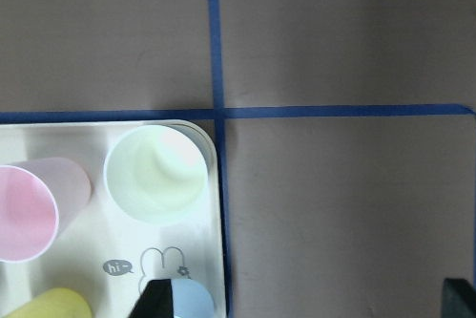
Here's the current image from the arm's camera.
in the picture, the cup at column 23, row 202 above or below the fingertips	above
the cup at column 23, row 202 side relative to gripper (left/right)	left
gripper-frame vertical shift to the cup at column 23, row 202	down by 32 mm
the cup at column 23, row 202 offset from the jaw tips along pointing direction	221 mm
